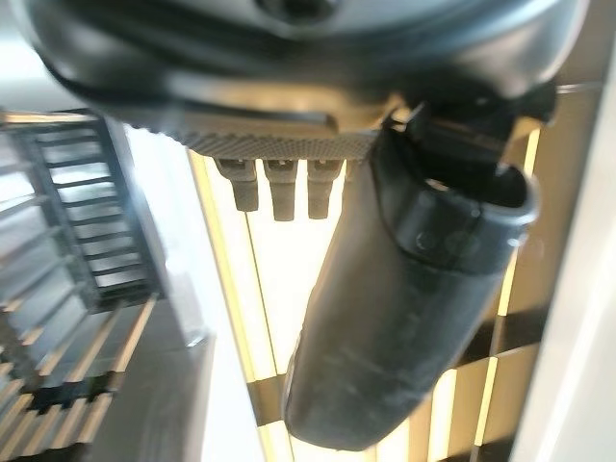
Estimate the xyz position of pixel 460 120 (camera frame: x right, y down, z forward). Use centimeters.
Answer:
(2.4, -2.1, 5.1)

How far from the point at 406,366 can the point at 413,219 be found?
0.033m

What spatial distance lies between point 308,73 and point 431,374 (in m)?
0.063

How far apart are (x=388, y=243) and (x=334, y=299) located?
0.018 meters

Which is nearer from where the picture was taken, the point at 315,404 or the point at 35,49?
the point at 35,49

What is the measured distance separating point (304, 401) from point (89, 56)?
8.3cm

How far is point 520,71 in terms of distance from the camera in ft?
0.150

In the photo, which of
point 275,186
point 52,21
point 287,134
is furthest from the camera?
point 275,186

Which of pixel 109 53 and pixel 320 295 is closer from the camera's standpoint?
pixel 109 53

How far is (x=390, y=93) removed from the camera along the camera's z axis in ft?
0.159

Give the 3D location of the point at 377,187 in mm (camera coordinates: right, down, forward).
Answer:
(10, -10, 51)

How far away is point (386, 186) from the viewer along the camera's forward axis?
50mm

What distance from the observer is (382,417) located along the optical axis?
72 millimetres

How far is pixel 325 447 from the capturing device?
85mm

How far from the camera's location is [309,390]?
0.245 feet

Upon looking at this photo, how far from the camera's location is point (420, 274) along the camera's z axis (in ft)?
0.166

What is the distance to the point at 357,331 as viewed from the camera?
2.39 inches

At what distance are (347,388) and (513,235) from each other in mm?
48

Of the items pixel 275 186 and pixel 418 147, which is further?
pixel 275 186

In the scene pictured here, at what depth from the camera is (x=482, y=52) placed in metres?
0.043

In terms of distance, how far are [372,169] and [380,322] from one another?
0.029 meters

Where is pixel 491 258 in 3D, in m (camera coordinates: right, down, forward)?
(0.028, 0.002, 0.049)

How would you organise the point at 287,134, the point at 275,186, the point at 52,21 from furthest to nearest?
the point at 275,186 > the point at 287,134 > the point at 52,21
